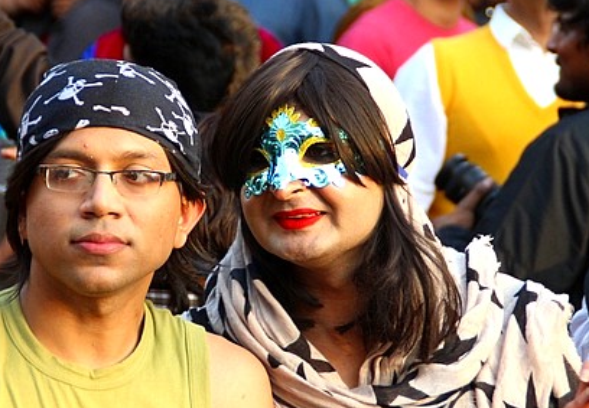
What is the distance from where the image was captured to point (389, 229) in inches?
137

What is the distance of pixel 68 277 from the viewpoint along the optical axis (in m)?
3.01

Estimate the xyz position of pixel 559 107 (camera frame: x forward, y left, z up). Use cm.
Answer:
(606, -100, 36)

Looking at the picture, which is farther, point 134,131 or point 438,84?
point 438,84

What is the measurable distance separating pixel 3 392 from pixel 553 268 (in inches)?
96.1

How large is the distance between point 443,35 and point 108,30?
1502mm

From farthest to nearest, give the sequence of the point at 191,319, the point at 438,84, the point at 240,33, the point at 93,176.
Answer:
the point at 438,84, the point at 240,33, the point at 191,319, the point at 93,176

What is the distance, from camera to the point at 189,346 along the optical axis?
3.22m

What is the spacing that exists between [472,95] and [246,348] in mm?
2962

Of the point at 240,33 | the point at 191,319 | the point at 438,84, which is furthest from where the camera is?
the point at 438,84

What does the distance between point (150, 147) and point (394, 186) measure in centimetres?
64

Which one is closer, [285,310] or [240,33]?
[285,310]

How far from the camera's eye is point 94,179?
3010 mm

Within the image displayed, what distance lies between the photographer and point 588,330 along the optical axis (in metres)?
3.82

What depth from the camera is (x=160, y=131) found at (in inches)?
121

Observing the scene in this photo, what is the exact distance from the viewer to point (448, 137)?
6.17 metres

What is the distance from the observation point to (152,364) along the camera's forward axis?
10.3 ft

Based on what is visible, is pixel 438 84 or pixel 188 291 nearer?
pixel 188 291

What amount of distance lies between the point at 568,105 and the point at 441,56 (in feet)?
1.73

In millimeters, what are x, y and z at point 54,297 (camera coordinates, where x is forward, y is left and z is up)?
(3091, 468, -183)

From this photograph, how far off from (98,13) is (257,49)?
86.7 inches

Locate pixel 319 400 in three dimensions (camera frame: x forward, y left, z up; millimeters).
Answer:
(3404, -54, -419)

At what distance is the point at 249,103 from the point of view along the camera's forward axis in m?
3.43
